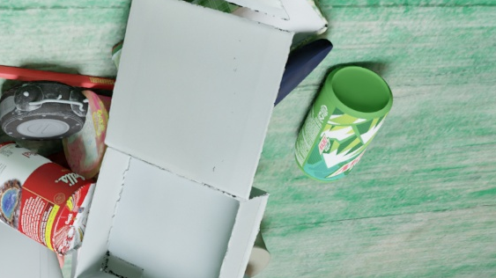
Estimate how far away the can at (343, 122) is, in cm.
100.2
